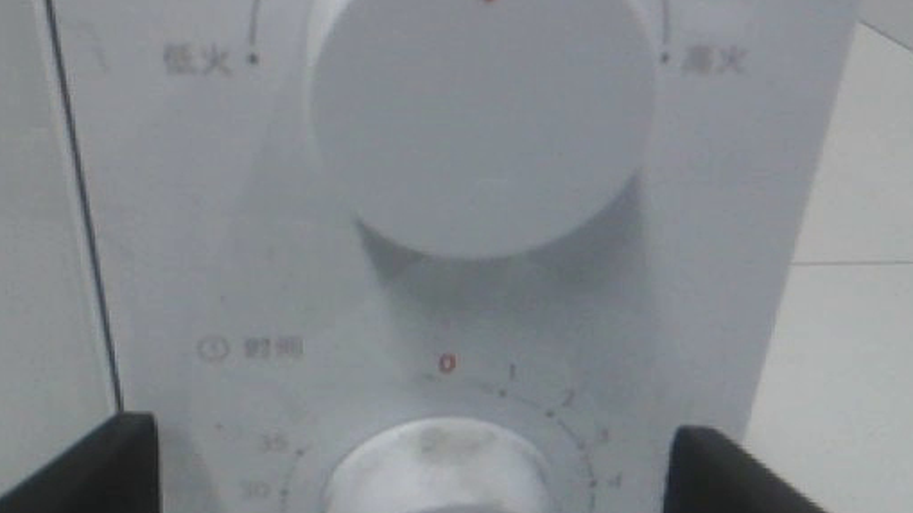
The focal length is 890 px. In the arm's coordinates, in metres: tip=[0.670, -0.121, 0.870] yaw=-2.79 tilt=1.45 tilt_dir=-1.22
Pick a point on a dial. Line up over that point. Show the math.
Dial: at (483, 58)
Where the gripper would land: (422, 481)
Error right in the image ≈ 0.003 m
Error up in the image ≈ -0.003 m
Image right, in the arm's axes = (cos(yaw), sin(yaw)) = (cos(-2.79), sin(-2.79)) = (-0.939, -0.344)
Image up, in the arm's axes = (-sin(yaw), cos(yaw)) = (0.344, -0.939)
Move = error right × image right + error up × image up = 0.003 × (-0.939, -0.344) + (-0.003) × (0.344, -0.939) = (-0.004, 0.002) m
New position = tip + move = (0.670, -0.121) + (-0.004, 0.002) = (0.666, -0.119) m
Distance to move = √((-0.004)² + 0.002²) = 0.004 m
Lined up to begin with (within 0.02 m)? 0.004 < 0.02, so yes
